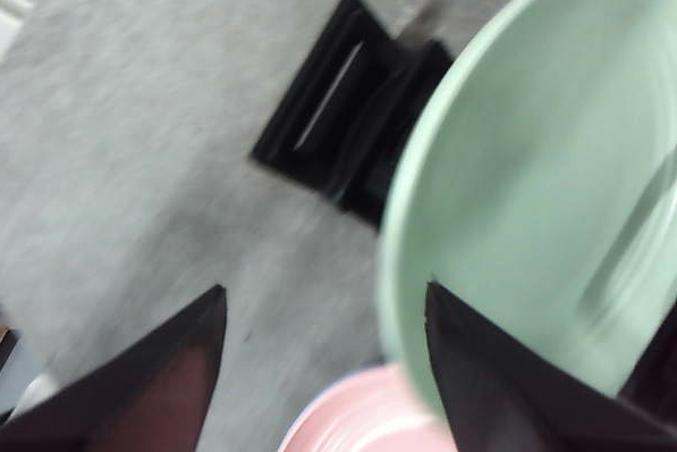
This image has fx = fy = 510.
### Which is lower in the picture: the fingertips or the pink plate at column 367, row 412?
The pink plate at column 367, row 412.

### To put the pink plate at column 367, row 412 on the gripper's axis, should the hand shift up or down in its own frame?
Down.

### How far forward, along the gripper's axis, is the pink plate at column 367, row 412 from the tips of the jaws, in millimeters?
Approx. 126 mm.

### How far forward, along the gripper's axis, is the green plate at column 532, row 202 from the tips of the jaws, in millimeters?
Approx. 91 mm.

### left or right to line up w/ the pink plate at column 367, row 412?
Right.

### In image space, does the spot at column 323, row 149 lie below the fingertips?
No.

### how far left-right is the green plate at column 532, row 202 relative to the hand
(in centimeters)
Right by 8.6 cm.

